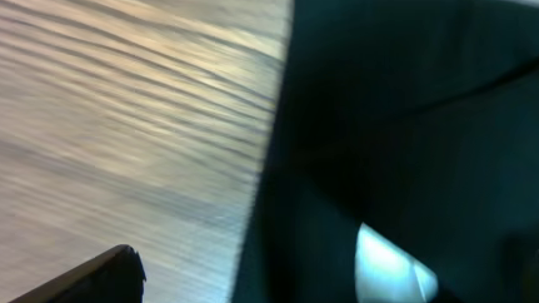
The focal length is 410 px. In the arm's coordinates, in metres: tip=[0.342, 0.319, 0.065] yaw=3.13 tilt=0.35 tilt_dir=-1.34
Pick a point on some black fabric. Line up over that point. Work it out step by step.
Black fabric: pixel (503, 128)
Going straight down, the gripper lands at: (347, 189)
Gap right in the picture: about 0.062 m
Gap up in the picture: about 0.026 m
Picture right, in the arm's axes = (cos(yaw), sin(yaw)) = (cos(3.13), sin(3.13)) = (-1.000, 0.012)
Picture up, in the arm's axes = (-sin(yaw), cos(yaw)) = (-0.012, -1.000)
Move = gap right * picture right + gap up * picture up = 0.062 * (-1.000, 0.012) + 0.026 * (-0.012, -1.000) = (-0.062, -0.025) m
Goal = tip + move = (0.342, 0.319) + (-0.062, -0.025) = (0.280, 0.294) m
Length of the move = sqrt((-0.062)^2 + (-0.025)^2) = 0.067 m
Lined up already (within 0.02 m)? 0.067 >= 0.02, so no
